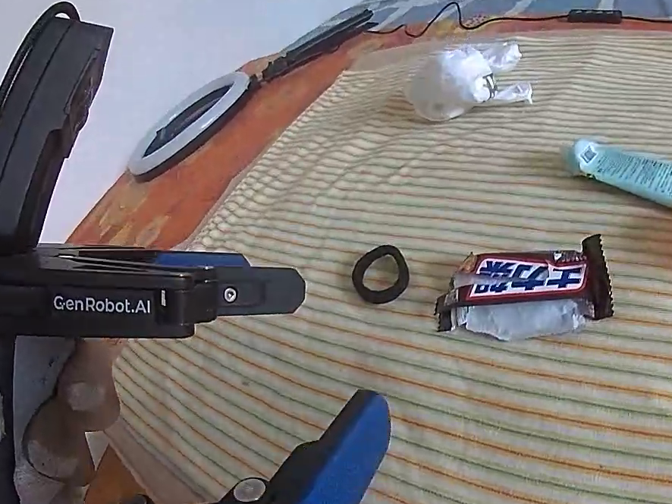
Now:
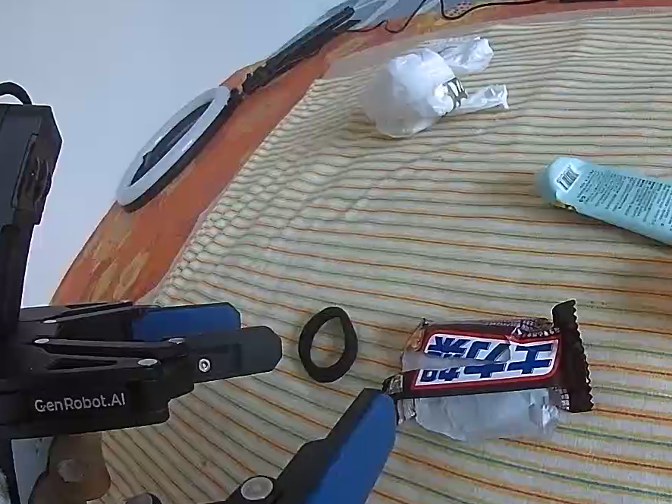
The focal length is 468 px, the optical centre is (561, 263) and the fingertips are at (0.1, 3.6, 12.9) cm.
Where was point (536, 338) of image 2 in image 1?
[568, 263]
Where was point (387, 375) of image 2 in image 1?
[439, 294]
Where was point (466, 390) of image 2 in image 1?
[512, 300]
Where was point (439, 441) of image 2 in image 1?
[486, 342]
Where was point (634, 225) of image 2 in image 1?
[641, 190]
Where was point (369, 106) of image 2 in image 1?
[413, 92]
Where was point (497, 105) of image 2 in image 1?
[523, 100]
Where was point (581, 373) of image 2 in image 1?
[604, 289]
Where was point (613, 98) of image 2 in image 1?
[621, 101]
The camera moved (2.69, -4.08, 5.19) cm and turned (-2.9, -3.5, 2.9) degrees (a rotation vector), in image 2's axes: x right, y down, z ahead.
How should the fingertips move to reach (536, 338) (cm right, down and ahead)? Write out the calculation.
Match in image 1: (568, 263)
Lens distortion: small
Corrected for the turn = (568, 263) rotated by (2.9, 3.5, -2.9) degrees = (596, 238)
Parallax in y = 238 - 338 = -100 px
Pixels from centre = 238 - 263 = -25 px
Depth = (focal length × move down - pixels from centre × move ahead) / parallax = (468 × (-4.08) - (-25) × 5.19) / (-100) = (-1909.44 - (-129.75)) / (-100) = -1779.69 / (-100) = 17.8 cm
Right of the camera = (x - centre x) × depth / focal length = (536 - 561) × 17.8 / 468 = -1.0 cm
Down from the camera = (y - centre y) × depth / focal length = (338 - 263) × 17.8 / 468 = 2.9 cm
Offset = (right, down, depth) - fingertips = (-1.0, 2.9, 17.8) - (0.1, 3.6, 12.9) = (-1.1, -0.7, 4.9) cm
If I closed now, would that point be between the fingertips? no
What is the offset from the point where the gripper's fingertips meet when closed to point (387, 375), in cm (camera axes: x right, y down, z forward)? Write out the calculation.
Match in image 1: (439, 294)
Lens distortion: noticeable, but triangulation still works here
Corrected for the turn = (439, 294) rotated by (2.9, 3.5, -2.9) degrees = (470, 275)
Parallax in y = 275 - 375 = -100 px
Pixels from centre = 275 - 263 = 12 px
Depth = (focal length × move down - pixels from centre × move ahead) / parallax = (468 × (-4.08) - 12 × 5.19) / (-100) = (-1909.44 - 62.28) / (-100) = -1971.72 / (-100) = 19.7 cm
Right of the camera ≈ -7.9 cm
Down from the camera ≈ 5.1 cm
Offset = (right, down, depth) - fingertips = (-7.9, 5.1, 19.7) - (0.1, 3.6, 12.9) = (-8.0, 1.5, 6.8) cm
If I closed now, would that point be between the fingertips? no
